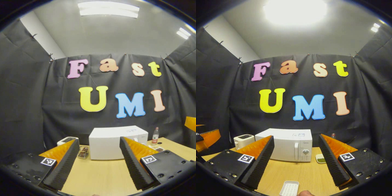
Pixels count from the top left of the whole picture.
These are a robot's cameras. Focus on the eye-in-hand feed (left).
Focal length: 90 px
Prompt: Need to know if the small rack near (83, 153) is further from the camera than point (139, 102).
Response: no

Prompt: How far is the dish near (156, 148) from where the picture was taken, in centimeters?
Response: That's 56.5 cm.

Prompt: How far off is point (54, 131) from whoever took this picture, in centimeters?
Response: I'd say 91.5 cm.

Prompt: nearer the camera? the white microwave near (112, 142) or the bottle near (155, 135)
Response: The white microwave is closer.

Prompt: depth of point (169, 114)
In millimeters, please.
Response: About 887 mm from the camera.

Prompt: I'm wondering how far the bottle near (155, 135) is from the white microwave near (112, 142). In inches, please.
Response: About 20.0 in.

